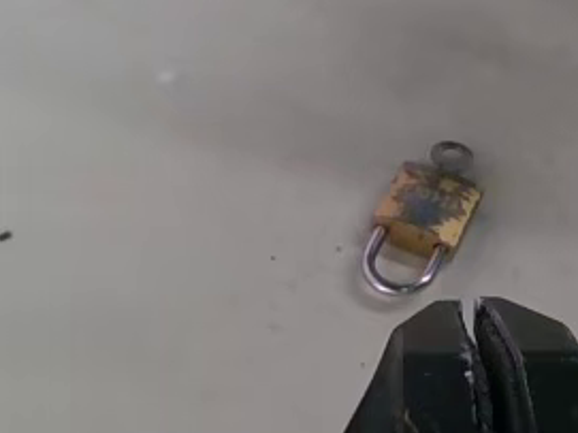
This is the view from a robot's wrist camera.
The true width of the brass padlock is 2.3 cm.
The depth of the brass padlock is 21.3 cm.
